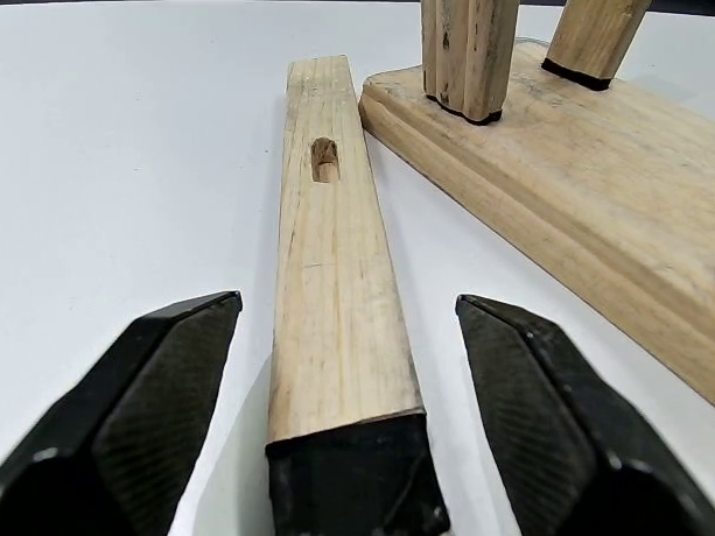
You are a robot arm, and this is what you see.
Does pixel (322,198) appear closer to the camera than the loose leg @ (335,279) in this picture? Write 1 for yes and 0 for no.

0

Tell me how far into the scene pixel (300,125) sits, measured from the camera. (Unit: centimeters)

17.3

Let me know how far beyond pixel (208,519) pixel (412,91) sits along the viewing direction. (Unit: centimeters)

10.8

